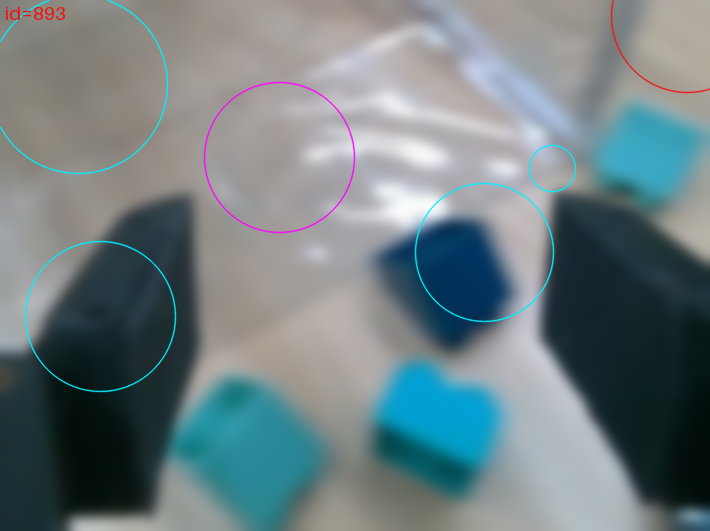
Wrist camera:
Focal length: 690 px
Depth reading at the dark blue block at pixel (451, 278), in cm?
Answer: 21.8
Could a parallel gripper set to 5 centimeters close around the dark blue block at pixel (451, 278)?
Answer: Yes
